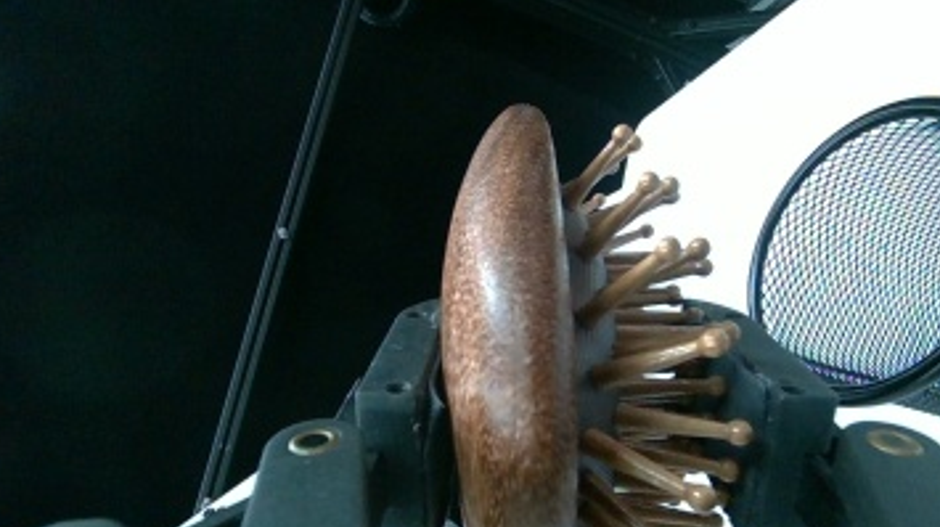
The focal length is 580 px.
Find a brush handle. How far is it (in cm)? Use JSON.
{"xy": [504, 284], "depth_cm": 7.0}
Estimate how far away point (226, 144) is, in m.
1.19
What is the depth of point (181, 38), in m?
1.17
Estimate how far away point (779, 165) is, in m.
0.36
